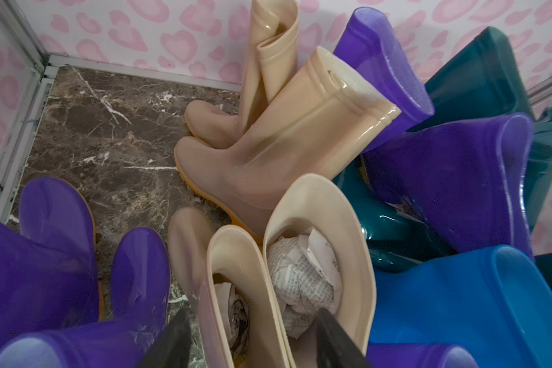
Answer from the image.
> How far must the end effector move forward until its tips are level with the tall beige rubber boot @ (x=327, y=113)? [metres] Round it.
0.23 m
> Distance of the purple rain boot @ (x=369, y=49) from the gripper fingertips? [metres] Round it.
0.33 m
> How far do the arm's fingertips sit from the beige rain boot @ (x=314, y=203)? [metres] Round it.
0.14 m
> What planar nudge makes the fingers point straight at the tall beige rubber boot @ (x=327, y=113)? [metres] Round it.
0.09 m to the right, 0.04 m up
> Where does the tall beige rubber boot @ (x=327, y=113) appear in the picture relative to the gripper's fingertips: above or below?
above
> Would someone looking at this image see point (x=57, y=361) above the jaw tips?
no
